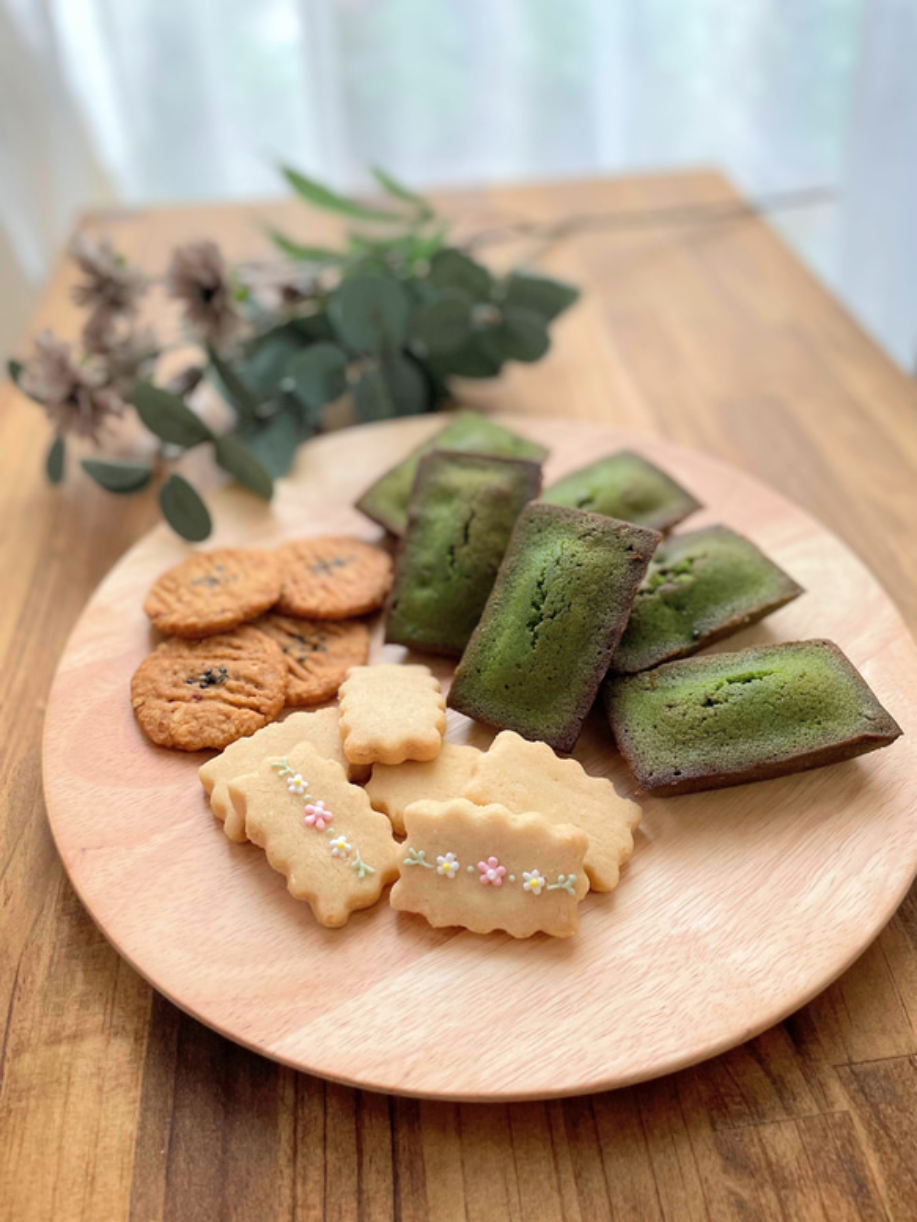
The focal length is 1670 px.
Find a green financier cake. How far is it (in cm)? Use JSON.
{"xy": [744, 716], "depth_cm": 53.0}
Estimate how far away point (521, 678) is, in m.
0.546
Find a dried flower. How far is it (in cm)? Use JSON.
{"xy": [104, 290], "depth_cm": 68.0}
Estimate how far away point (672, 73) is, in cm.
103.7
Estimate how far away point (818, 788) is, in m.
0.526
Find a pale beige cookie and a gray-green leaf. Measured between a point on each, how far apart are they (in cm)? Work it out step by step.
Pale beige cookie: pixel (491, 868), depth ≈ 49.6 cm
Gray-green leaf: pixel (332, 198), depth ≈ 76.8 cm
Gap across the image ≈ 27.4 cm
Depth gap = 76.8 − 49.6 = 27.2 cm
Straight-line distance = √(gap across the image² + depth gap²) = √(27.4² + 27.2²) = 38.6 cm
